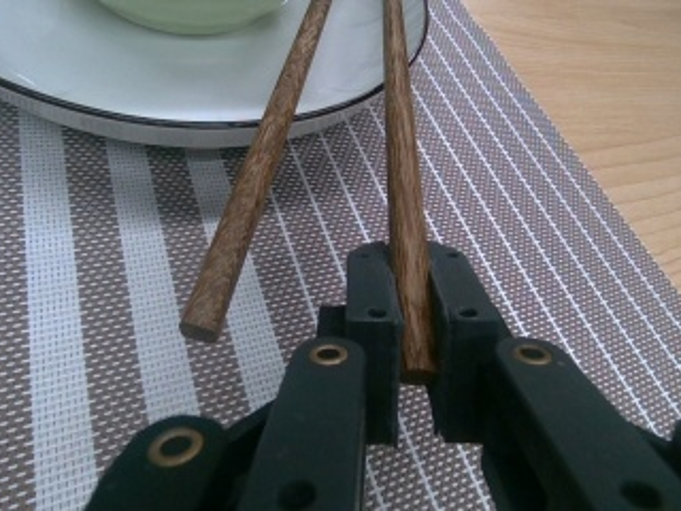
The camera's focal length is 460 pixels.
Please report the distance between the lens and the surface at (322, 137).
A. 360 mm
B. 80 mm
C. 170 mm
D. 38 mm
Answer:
C. 170 mm
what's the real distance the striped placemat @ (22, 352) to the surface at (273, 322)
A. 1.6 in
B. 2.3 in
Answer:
B. 2.3 in
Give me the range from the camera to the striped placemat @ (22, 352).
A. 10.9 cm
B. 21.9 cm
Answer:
A. 10.9 cm
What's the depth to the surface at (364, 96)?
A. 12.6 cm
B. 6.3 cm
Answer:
A. 12.6 cm
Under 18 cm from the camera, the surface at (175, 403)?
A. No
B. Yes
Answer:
B. Yes
